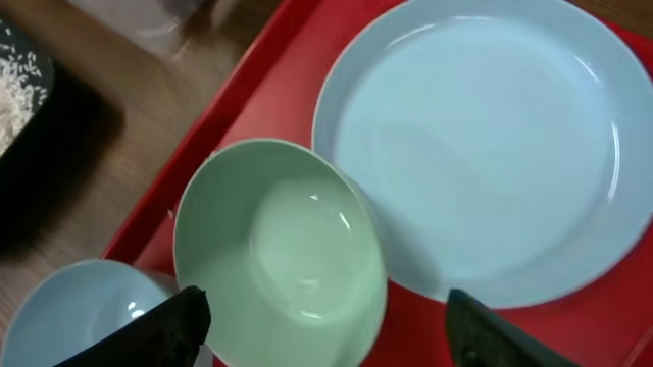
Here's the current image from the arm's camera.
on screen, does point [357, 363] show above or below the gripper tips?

below

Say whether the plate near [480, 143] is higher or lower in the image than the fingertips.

higher

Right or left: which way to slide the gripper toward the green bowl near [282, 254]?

left

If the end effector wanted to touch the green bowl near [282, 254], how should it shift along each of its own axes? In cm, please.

2.7 centimetres to the left, 6.0 centimetres down, 10.3 centimetres forward

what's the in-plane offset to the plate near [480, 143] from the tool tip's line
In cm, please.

9.5 centimetres to the right, 0.9 centimetres up

